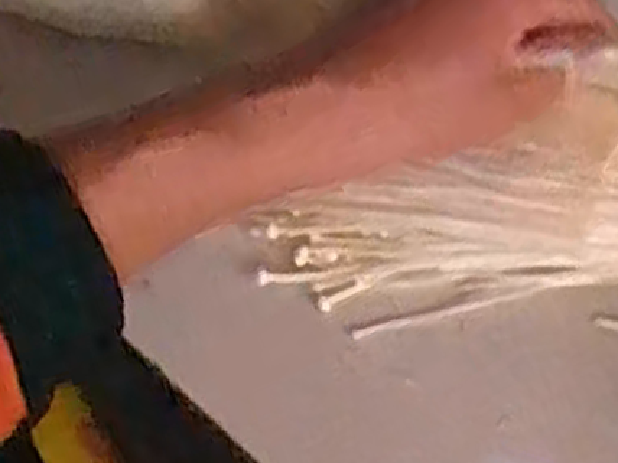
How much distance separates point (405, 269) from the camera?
40.9 centimetres

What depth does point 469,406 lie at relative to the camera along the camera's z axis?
0.39 meters

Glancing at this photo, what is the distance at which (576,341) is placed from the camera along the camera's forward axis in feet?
1.26

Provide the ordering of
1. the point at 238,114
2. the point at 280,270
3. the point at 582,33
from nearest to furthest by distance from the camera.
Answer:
the point at 238,114 → the point at 582,33 → the point at 280,270

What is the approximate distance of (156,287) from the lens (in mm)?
404

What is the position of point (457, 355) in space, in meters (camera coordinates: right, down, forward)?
(0.054, 0.045, 0.395)

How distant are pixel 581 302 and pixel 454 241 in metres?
0.05

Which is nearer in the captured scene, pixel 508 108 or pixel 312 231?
pixel 508 108

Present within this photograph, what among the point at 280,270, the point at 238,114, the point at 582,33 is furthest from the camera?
the point at 280,270

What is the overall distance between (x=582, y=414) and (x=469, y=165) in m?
0.10

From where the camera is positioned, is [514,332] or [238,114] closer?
[238,114]

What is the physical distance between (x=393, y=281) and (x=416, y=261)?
12mm

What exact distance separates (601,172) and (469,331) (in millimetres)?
75

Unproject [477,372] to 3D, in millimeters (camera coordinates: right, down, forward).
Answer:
(61, 51, 391)

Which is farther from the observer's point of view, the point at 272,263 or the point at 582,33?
the point at 272,263

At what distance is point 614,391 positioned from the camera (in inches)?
14.77

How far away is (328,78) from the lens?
34.3 centimetres

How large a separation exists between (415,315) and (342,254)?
3.6cm

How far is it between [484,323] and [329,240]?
0.217 feet

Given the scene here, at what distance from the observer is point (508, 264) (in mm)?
402

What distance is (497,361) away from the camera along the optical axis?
0.39 m

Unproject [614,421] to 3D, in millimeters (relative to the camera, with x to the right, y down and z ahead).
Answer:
(105, 66, 371)

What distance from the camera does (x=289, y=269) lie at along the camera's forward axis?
16.13 inches
